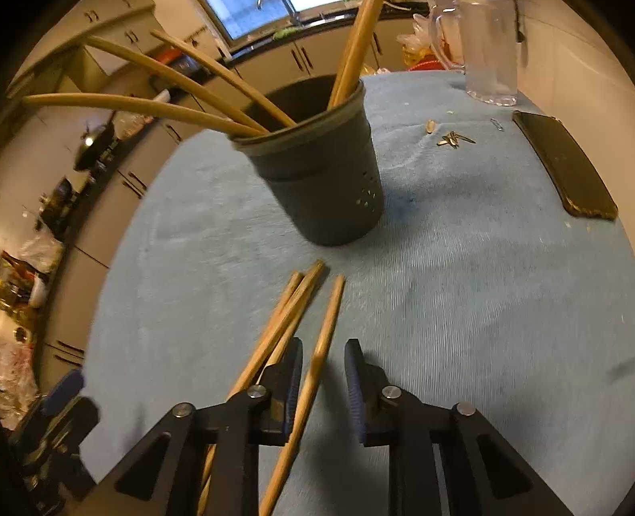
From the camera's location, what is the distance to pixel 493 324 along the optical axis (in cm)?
11.3

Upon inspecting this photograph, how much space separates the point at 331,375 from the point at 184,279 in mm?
175

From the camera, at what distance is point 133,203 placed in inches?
34.64

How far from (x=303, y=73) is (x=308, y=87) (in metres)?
1.294

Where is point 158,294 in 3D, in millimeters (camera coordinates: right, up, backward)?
(-174, -36, -227)

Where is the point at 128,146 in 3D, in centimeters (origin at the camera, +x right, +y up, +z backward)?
(-88.3, 55.0, -82.3)

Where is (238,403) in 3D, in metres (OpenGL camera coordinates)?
(-0.027, -0.049, -0.070)

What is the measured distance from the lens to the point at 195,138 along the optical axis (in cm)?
45.0

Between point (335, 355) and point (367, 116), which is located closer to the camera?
point (335, 355)

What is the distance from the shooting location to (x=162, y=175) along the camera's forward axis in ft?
1.366

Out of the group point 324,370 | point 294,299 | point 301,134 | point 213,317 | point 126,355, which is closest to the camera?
point 301,134

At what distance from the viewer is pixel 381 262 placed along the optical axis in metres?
0.159

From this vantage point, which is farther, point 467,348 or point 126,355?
point 126,355

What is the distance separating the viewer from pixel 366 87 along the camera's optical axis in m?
0.309

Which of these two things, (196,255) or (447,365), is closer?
(447,365)

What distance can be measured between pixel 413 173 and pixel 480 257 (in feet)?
0.302

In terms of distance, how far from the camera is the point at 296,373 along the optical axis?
0.101 m

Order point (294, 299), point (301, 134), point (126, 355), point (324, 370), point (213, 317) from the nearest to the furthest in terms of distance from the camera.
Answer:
point (301, 134), point (324, 370), point (294, 299), point (213, 317), point (126, 355)

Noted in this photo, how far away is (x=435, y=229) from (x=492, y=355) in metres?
0.092

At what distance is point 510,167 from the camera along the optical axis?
160 millimetres

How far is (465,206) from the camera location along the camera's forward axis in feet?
0.518

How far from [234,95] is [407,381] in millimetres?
1604

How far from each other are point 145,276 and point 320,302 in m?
0.240
